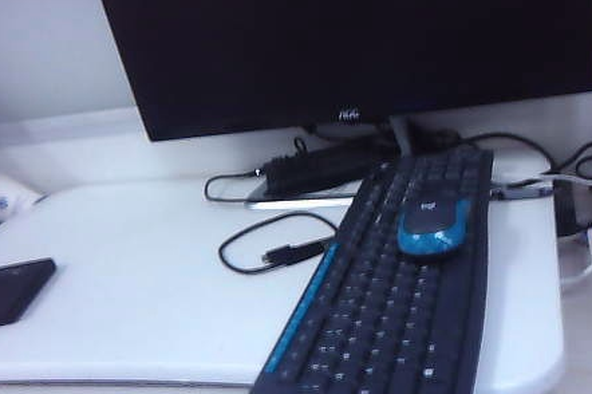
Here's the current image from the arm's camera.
[request] Does the width of the blue mouse at column 433, row 220 exceed 10 centimetres? Return a boolean.
[reply] False
[request] what is distance between the black-and-blue keyboard at column 374, row 357 and the blue mouse at column 433, row 220
(Unit: cm) No need to be exact. Say it as you would aloud.
[reply] Fourteen centimetres.
[request] Depth reading at the blue mouse at column 433, row 220, in cm? No need to be exact. Say it as you would aloud.
[reply] Forty-eight centimetres.
